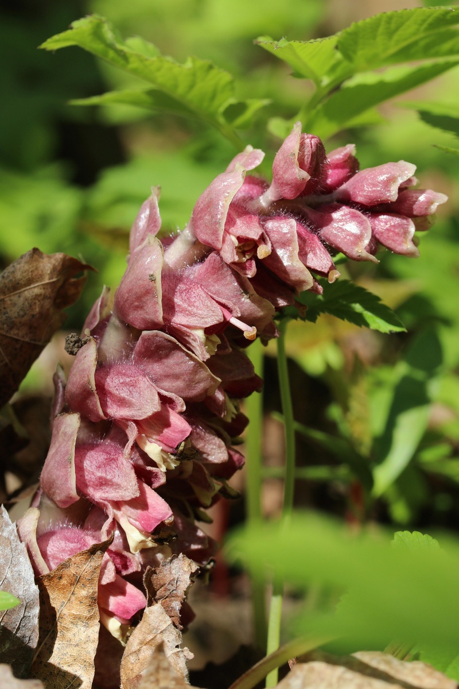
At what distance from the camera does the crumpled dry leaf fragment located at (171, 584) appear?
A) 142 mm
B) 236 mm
A
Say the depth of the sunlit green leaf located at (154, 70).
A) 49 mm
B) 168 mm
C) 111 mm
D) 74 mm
B
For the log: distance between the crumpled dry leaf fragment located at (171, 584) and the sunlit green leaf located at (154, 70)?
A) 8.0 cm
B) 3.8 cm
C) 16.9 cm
A
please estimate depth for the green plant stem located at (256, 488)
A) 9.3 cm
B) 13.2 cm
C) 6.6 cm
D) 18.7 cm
D
